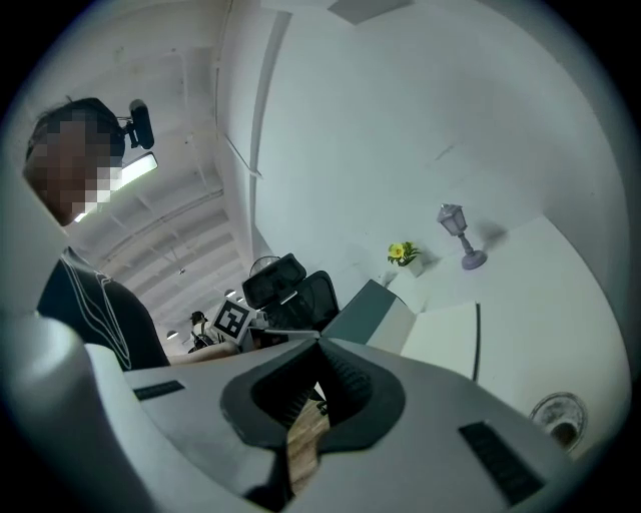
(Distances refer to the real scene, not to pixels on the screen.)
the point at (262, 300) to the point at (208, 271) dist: 461 centimeters
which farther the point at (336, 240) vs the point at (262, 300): The point at (336, 240)
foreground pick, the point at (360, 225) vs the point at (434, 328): The point at (434, 328)
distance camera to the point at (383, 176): 52 centimeters
